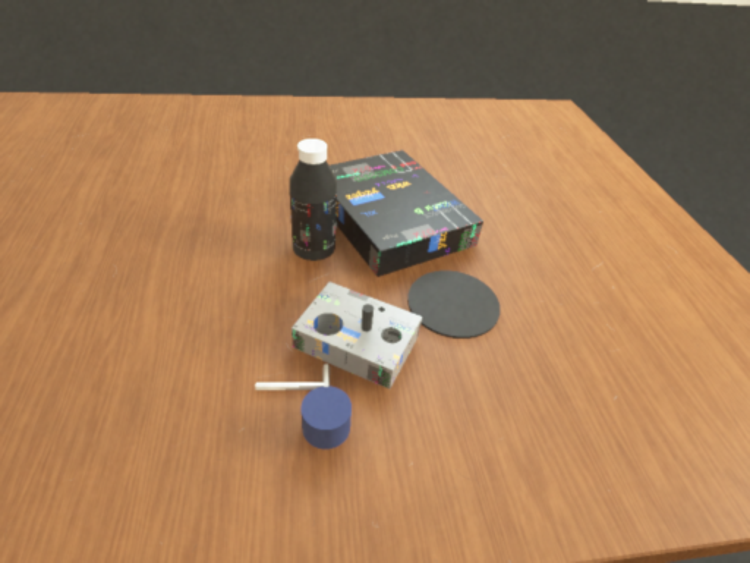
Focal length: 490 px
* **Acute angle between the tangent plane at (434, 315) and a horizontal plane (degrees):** 0
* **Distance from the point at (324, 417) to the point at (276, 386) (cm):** 7.1
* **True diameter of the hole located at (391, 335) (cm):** 2.1
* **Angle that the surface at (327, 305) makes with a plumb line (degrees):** 89
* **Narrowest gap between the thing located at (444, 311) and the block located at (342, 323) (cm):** 1.4
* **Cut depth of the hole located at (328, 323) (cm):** 2.3
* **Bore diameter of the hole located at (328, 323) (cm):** 3.0
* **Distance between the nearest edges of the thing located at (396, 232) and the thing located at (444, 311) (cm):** 2.2
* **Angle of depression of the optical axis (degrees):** 43
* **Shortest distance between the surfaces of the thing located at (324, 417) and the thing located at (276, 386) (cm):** 1.6
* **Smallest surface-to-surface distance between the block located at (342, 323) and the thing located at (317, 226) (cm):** 7.0
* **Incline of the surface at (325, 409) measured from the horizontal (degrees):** 0
